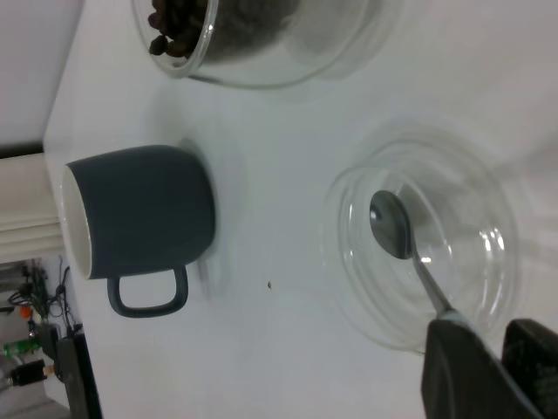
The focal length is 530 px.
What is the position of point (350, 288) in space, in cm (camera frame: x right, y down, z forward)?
(3.8, 3.7, 26.2)

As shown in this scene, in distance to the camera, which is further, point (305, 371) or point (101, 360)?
point (101, 360)

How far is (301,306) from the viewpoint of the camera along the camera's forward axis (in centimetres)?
30.5

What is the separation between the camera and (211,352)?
1.426 ft

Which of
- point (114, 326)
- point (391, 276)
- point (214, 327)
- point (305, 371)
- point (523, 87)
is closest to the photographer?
point (523, 87)

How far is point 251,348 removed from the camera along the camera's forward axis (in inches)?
14.56

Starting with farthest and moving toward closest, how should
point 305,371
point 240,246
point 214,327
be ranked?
point 214,327 > point 240,246 > point 305,371

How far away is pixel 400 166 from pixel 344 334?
0.326ft

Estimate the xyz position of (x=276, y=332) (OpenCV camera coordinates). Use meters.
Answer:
(0.001, 0.074, 0.334)

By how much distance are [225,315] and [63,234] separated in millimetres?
621

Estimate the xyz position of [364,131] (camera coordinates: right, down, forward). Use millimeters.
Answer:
(40, -37, 237)

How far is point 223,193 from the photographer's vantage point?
0.366 metres

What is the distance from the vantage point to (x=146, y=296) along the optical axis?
1.864ft

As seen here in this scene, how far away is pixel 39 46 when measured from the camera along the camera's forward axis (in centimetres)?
64.2

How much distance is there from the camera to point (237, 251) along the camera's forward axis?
14.29 inches

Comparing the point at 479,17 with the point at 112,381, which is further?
the point at 112,381

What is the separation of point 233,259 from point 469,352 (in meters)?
0.273

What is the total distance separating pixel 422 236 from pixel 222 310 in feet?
0.720

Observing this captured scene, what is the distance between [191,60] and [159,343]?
0.413m

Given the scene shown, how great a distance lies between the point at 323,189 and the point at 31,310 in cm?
243.0

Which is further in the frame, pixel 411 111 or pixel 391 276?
pixel 391 276

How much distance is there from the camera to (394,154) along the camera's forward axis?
8.79 inches

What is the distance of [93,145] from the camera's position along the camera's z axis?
64.1 centimetres
